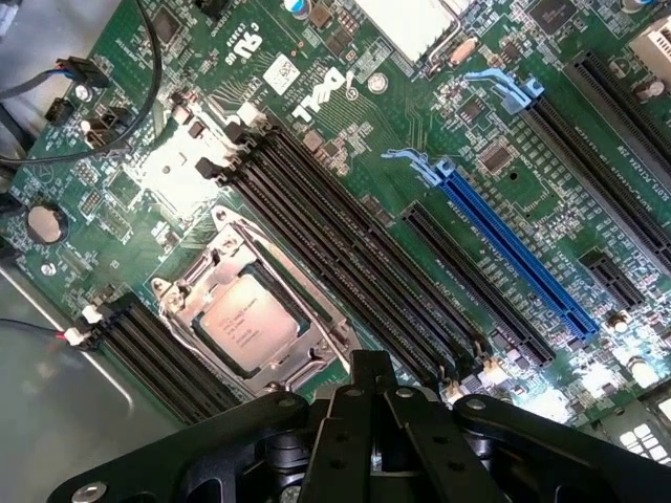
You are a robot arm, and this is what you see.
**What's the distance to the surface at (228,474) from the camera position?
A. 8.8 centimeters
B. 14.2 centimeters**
A. 8.8 centimeters

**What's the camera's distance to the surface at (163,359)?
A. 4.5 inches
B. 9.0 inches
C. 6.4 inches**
B. 9.0 inches

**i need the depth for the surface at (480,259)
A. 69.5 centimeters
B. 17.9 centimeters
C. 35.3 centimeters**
B. 17.9 centimeters

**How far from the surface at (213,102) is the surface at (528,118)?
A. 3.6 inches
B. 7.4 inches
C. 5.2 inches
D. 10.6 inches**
C. 5.2 inches

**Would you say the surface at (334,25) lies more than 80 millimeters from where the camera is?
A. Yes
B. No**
A. Yes

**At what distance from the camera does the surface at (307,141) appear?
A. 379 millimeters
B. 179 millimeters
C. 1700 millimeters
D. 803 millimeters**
B. 179 millimeters

